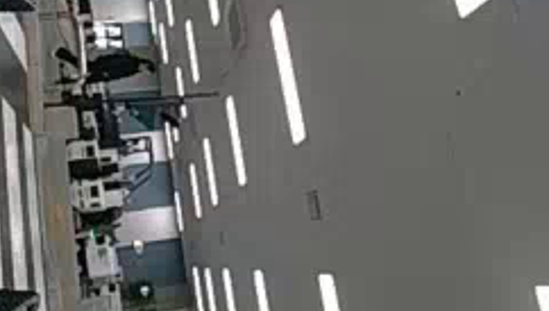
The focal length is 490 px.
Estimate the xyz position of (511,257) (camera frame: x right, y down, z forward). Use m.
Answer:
(1.010, 0.440, 2.250)

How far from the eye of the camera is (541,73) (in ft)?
6.46

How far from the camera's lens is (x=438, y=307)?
280.9cm

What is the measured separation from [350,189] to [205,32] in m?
5.03

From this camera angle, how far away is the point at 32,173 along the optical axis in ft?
18.93

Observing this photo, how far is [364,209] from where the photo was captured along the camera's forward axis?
3527 mm

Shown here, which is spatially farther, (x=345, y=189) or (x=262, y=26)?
(x=262, y=26)

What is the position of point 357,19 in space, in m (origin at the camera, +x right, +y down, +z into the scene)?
(0.526, -0.888, 3.269)

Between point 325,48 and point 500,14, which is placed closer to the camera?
point 500,14

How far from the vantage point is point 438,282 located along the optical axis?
2.78 meters

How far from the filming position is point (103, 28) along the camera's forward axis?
1200.0 centimetres

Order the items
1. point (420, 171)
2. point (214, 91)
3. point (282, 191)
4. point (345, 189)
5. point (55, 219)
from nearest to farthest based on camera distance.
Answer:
point (420, 171), point (345, 189), point (282, 191), point (55, 219), point (214, 91)

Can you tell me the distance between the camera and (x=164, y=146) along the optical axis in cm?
1287.4

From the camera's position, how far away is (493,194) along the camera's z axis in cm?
230.7

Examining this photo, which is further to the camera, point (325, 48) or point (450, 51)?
point (325, 48)

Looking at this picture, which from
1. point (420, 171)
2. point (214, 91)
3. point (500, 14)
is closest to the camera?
point (500, 14)

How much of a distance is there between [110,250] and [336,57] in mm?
6652

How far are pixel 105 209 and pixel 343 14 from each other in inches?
299.23

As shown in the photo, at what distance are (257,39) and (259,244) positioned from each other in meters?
2.58

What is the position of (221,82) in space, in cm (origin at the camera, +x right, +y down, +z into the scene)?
(-81.3, -108.2, 728.0)

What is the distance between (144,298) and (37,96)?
7.64 meters

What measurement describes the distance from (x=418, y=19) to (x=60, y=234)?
5.87m

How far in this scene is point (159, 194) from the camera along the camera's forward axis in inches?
500.48
